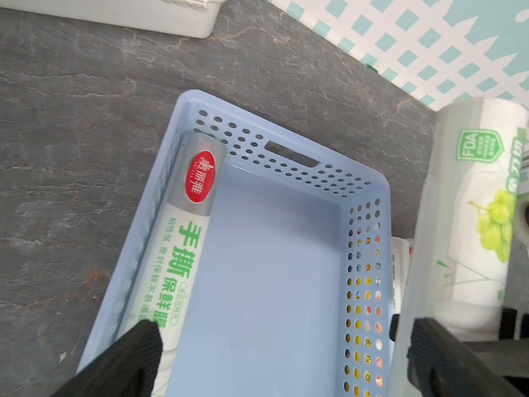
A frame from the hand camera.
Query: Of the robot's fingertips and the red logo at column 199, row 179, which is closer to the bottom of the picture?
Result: The robot's fingertips are nearer the bottom of the picture than the red logo at column 199, row 179.
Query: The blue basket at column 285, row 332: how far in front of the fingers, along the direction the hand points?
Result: Around 12.9 cm forward.
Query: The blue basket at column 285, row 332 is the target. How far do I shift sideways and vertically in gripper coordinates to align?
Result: It's 0.4 cm right and 17.6 cm down.
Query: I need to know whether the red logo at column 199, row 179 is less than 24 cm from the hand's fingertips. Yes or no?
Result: Yes.
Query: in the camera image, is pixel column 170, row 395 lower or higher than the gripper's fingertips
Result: In the camera image, pixel column 170, row 395 appears lower than the gripper's fingertips.
